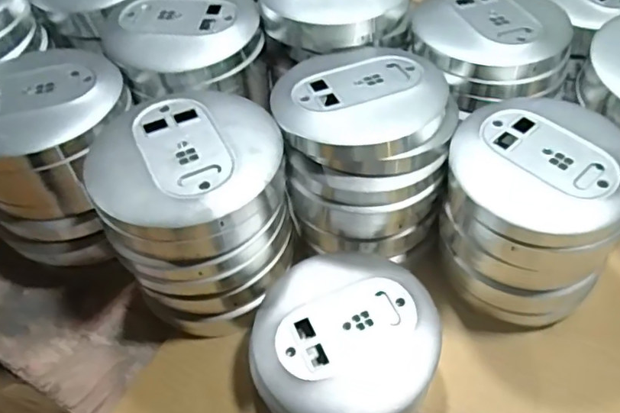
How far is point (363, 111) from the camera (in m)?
0.413
